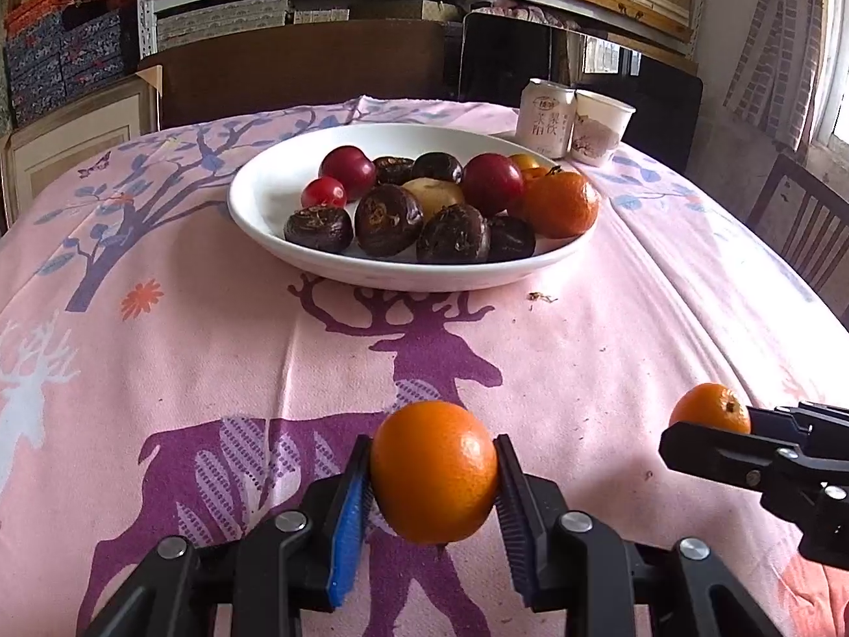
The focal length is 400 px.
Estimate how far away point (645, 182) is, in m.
0.388
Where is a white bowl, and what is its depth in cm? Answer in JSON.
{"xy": [269, 183], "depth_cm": 26.2}
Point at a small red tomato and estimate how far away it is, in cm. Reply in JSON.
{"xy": [323, 192], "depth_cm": 23.1}
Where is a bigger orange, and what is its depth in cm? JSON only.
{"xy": [435, 462], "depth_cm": 9.7}
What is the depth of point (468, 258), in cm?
19.3
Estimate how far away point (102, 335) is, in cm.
17.3
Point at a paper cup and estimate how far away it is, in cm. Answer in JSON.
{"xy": [600, 122], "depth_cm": 37.0}
